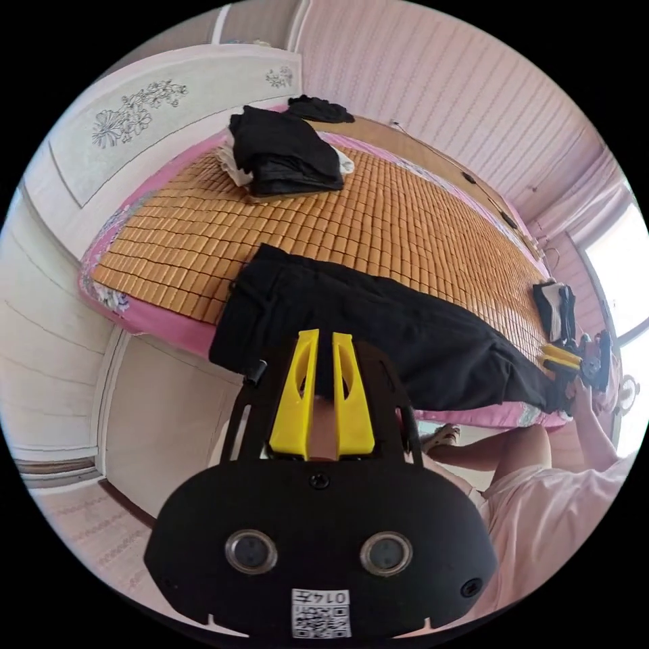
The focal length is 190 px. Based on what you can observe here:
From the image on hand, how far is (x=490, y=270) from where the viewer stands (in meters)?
0.523

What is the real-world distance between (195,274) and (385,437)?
1.256 ft

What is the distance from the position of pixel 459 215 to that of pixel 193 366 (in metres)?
1.336

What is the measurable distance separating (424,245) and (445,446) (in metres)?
0.930

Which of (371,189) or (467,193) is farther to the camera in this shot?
(467,193)

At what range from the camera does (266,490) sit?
4.2cm

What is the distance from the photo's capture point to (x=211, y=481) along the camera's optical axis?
0.135 feet

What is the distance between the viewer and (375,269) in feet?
1.244

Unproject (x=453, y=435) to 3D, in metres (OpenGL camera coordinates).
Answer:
(0.676, -0.557, -0.787)

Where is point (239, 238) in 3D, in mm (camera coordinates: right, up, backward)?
(-177, 189, -339)

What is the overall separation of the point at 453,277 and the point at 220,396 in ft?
3.152

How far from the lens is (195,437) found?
0.646 m

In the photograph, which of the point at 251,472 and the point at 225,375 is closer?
the point at 251,472

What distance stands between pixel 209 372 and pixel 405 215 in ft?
3.146

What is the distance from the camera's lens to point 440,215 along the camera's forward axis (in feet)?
1.801

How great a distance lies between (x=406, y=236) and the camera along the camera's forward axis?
0.447m

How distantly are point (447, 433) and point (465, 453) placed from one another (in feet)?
0.709

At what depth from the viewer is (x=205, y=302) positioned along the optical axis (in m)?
0.286

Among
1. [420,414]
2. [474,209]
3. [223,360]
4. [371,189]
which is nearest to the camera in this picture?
[223,360]

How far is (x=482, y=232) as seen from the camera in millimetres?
607

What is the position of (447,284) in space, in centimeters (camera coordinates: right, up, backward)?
(31.2, 11.8, -42.2)

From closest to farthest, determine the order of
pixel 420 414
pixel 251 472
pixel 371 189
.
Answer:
pixel 251 472 → pixel 420 414 → pixel 371 189

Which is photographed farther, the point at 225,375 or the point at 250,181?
the point at 225,375
